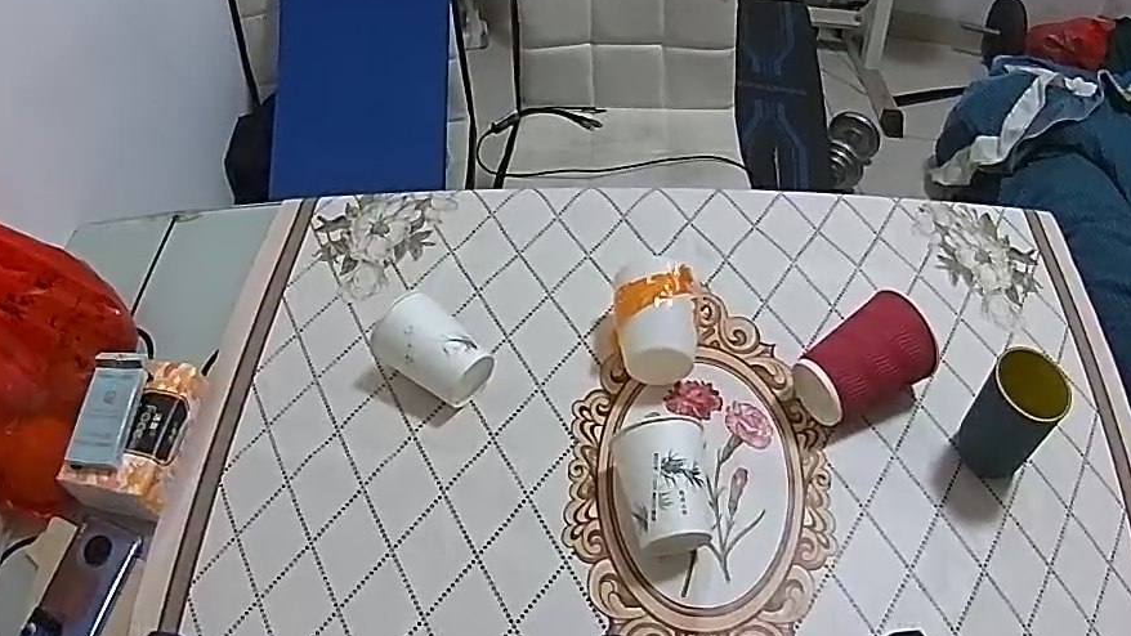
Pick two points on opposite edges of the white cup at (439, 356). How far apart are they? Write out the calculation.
Physical span: about 10.4 cm
Edge pixels: (384, 315), (480, 388)
Span in pixels = sqrt((480 - 384)^2 + (388 - 315)^2) = 121 px
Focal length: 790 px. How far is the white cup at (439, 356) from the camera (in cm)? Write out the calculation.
Depth = focal length * physical span / span in pixels = 790 * 10.4 / 121 = 67.9 cm
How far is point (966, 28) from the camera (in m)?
2.222
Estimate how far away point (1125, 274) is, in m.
1.238
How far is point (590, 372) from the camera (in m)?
0.708
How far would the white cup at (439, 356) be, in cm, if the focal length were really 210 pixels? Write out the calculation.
Depth = focal length * physical span / span in pixels = 210 * 10.4 / 121 = 18.0 cm
